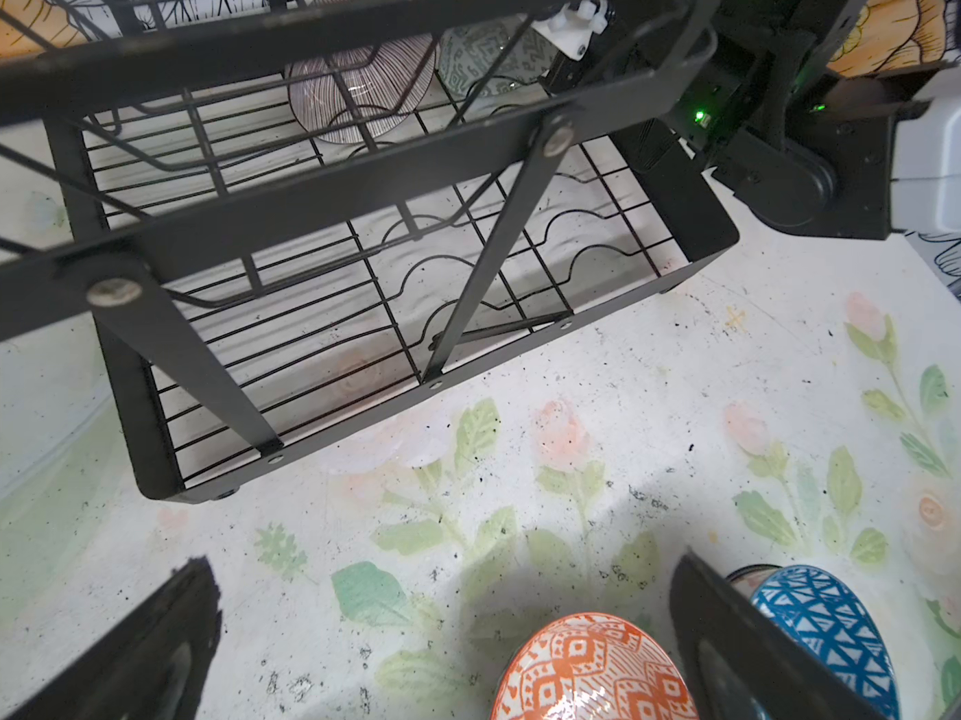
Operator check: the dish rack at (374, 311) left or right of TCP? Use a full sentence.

In this image, the dish rack at (374, 311) sits on the gripper's left.

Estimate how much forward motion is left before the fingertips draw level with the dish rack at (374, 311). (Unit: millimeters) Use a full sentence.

Measured along the approach axis, the fingertips are short of the dish rack at (374, 311) by 250 millimeters.

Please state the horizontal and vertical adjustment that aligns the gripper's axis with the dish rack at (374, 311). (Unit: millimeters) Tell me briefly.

The gripper should go 50 millimeters left and 59 millimeters down.

